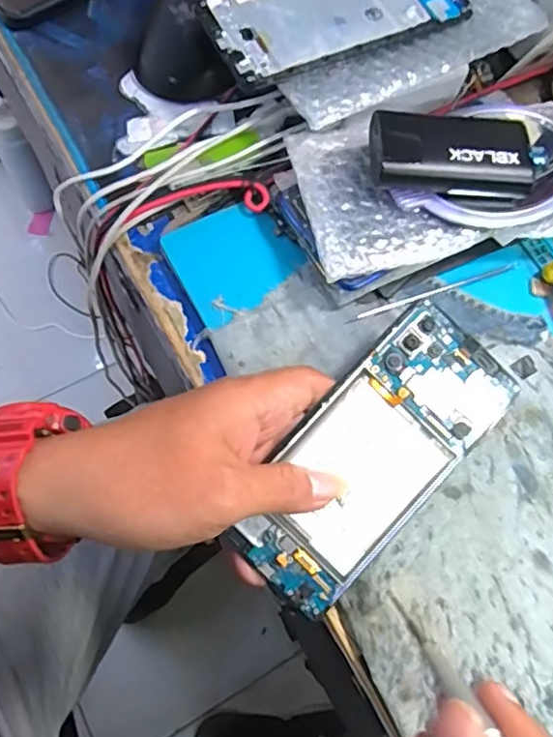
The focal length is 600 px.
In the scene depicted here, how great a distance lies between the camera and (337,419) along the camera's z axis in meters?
0.293

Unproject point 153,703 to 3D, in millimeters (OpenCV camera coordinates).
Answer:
(-202, 546, 1000)

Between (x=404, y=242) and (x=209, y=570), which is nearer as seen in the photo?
(x=404, y=242)

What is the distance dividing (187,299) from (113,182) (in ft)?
0.288

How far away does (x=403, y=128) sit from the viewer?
319 millimetres

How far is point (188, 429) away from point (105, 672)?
3.118ft

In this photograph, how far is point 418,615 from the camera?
0.294 metres

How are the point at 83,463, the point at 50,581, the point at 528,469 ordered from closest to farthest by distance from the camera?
the point at 83,463, the point at 528,469, the point at 50,581

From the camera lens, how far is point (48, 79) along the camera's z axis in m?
0.393

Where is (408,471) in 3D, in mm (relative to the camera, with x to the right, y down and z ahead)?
(64, 50, 295)

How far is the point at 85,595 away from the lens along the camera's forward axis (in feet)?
1.655

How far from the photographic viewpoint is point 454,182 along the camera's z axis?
31.9cm

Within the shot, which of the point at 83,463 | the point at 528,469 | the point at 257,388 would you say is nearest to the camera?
the point at 83,463

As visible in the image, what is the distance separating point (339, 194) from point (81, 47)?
0.726 ft

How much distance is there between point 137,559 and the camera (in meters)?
0.531

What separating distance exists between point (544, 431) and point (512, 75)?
243mm

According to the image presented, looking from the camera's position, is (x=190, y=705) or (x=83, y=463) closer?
(x=83, y=463)

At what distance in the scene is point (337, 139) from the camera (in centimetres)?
34.4

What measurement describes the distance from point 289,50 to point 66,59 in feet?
0.540

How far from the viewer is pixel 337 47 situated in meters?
0.334

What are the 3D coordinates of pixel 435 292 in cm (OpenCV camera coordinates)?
(9.3, -4.5, 35.0)

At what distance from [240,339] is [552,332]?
0.182 meters

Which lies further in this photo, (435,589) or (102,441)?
(435,589)
